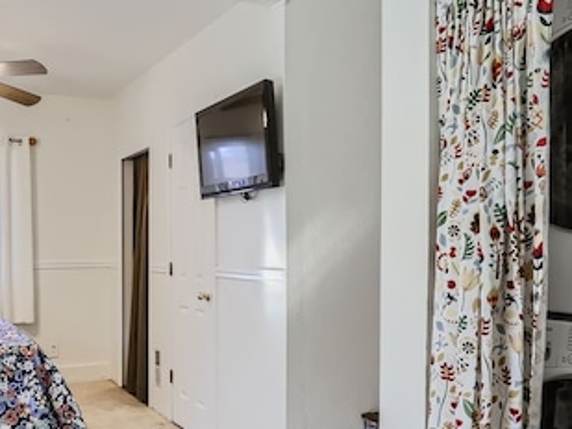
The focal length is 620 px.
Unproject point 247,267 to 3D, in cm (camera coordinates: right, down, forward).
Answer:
(-21, 28, 330)

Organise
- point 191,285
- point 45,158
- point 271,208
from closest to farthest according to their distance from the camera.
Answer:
point 271,208, point 191,285, point 45,158

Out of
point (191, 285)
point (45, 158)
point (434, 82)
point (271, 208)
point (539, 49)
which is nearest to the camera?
point (539, 49)

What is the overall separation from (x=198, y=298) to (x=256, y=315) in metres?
0.67

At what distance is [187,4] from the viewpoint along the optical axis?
3307 mm

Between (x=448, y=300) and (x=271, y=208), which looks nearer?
(x=448, y=300)

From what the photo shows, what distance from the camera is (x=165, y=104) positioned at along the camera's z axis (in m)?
4.25

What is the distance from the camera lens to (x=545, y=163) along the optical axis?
1656 mm

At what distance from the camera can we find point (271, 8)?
121 inches

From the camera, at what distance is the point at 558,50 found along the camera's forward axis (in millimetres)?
1748

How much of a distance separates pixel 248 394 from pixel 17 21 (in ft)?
8.00

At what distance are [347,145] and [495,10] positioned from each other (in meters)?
1.46

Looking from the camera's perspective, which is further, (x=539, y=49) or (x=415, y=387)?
(x=415, y=387)

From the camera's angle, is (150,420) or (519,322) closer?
(519,322)

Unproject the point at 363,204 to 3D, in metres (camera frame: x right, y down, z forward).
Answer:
(0.37, -0.05, 3.24)

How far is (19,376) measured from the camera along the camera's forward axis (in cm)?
277

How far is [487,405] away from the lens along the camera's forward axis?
1.69 metres

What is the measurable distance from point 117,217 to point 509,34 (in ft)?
13.2

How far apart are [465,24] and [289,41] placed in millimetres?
1308

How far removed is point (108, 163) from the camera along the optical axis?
528 cm

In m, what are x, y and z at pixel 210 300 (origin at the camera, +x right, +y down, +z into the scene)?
(-0.46, 0.51, 3.65)

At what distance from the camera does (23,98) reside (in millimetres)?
3400

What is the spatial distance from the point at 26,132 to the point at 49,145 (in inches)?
8.3
